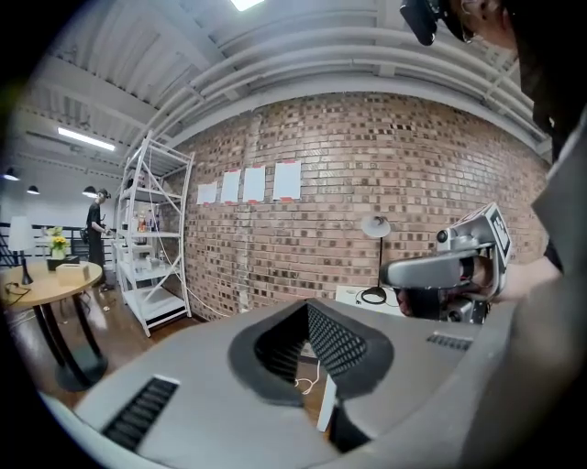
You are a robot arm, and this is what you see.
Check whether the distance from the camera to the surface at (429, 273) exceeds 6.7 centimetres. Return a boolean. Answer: True
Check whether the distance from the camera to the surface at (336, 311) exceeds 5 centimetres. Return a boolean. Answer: True
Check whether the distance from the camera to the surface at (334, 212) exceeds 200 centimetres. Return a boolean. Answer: False
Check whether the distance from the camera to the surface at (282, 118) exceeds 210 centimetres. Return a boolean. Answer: False
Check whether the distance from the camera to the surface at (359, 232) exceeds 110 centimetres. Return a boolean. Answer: False
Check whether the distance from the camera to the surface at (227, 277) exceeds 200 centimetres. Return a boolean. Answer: False
